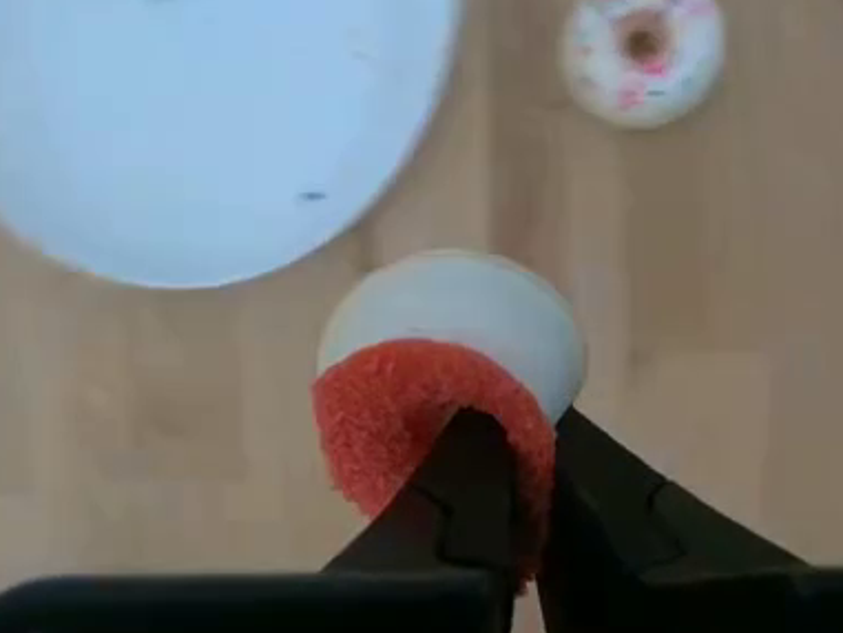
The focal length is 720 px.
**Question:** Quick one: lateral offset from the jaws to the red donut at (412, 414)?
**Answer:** 13 millimetres to the left

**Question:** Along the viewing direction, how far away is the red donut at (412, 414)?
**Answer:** 95 millimetres

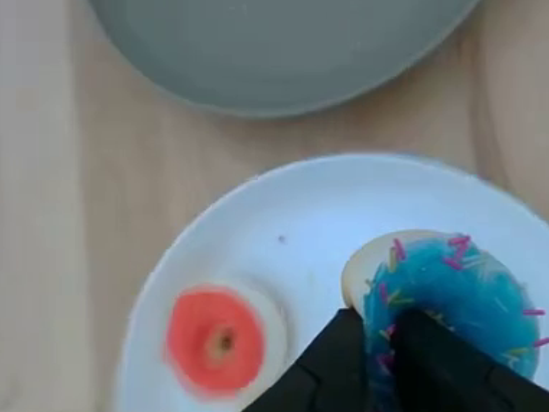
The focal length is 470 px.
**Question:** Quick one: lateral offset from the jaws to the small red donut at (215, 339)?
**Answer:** 57 millimetres to the left

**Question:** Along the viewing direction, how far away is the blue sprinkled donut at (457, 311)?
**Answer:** 101 millimetres

